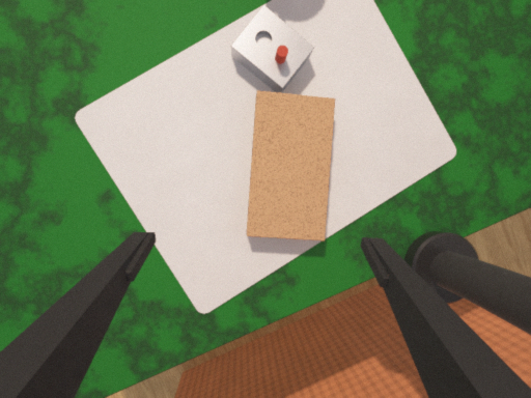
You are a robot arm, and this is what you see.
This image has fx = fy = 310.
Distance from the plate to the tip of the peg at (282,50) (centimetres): 1.9
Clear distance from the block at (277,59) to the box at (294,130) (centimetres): 0.5
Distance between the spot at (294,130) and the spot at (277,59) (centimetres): 7.9
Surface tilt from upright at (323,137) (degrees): 90
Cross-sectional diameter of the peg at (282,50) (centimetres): 1.3
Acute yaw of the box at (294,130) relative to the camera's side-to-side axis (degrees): 86
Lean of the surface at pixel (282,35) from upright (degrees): 90
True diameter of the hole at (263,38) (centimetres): 1.9
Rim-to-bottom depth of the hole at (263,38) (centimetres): 0.7
